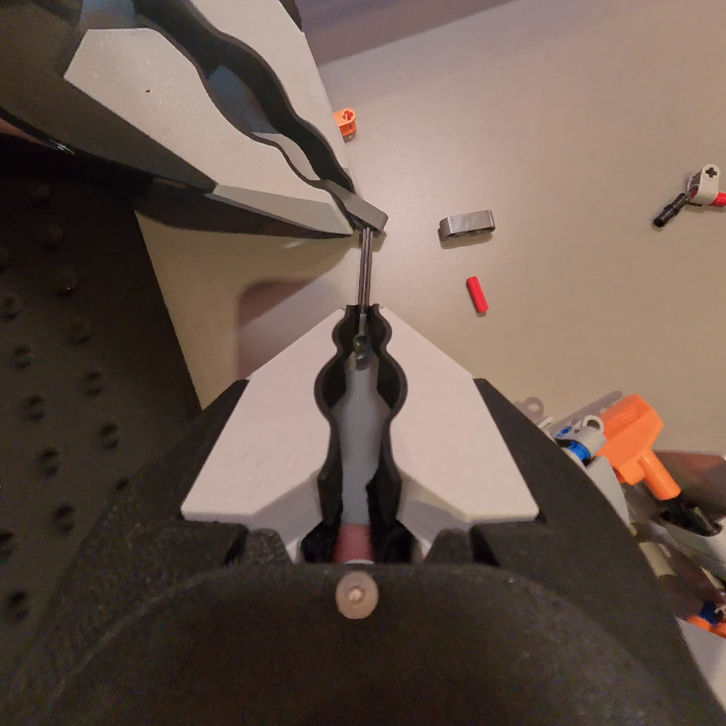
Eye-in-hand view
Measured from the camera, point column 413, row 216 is 165 millimeters away.
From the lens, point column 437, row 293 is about 160 millimeters away.
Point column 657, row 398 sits 151 millimeters from the camera.
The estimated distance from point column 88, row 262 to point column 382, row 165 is 136 millimeters.
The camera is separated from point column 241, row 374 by 160 millimeters.
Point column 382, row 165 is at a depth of 168 millimeters.
